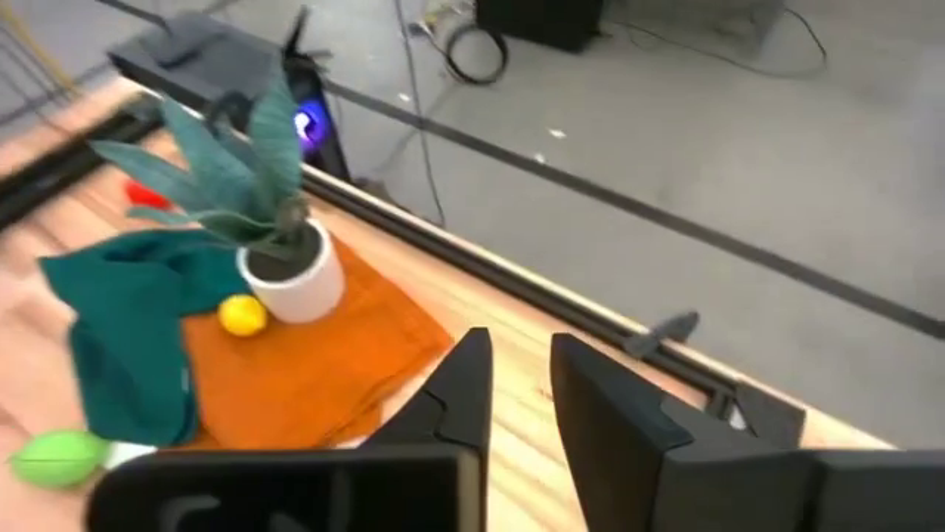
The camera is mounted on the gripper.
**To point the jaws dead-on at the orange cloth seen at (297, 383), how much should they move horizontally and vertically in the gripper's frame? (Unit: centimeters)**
18.4 cm left, 22.0 cm down

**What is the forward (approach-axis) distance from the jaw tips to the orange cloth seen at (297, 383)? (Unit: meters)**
0.311 m

